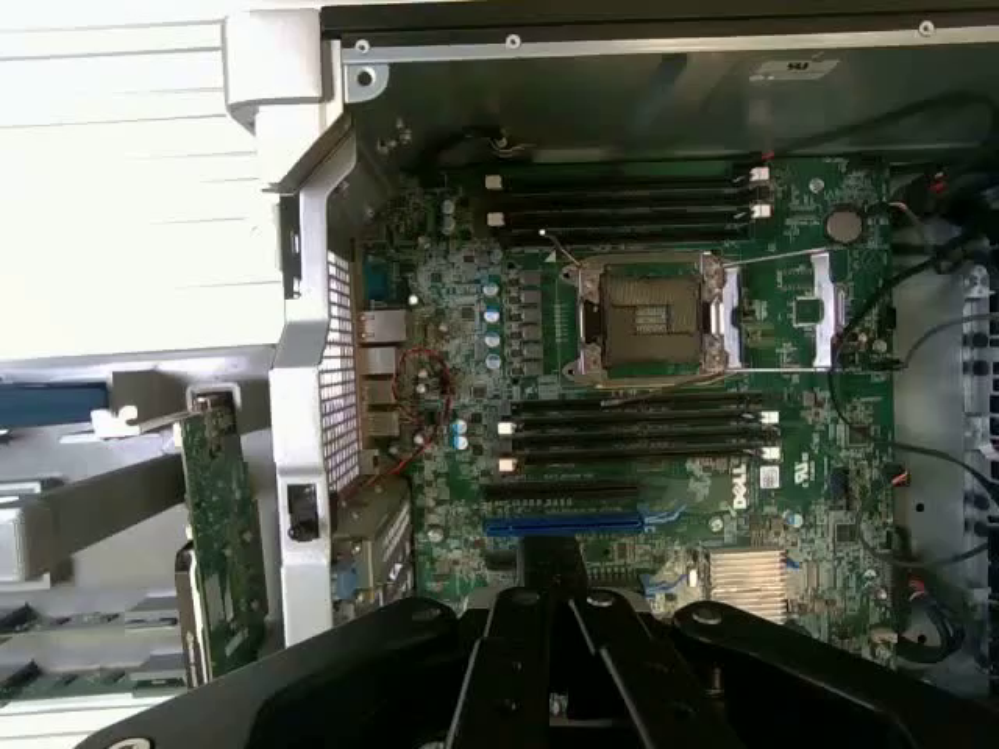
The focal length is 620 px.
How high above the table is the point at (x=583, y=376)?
Approximately 0.6 inches.
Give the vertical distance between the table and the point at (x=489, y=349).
Approximately 0.6 inches.
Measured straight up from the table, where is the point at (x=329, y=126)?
Approximately 6.5 inches.
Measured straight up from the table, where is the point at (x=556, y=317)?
Approximately 0.6 inches.
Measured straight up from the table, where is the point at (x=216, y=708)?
Approximately 11.7 inches.
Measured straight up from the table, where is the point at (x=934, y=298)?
Approximately 0.0 inches.
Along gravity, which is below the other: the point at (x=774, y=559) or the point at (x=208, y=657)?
The point at (x=774, y=559).
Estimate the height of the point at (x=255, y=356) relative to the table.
Approximately 0.0 inches.
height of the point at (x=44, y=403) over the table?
Approximately 3.2 inches.
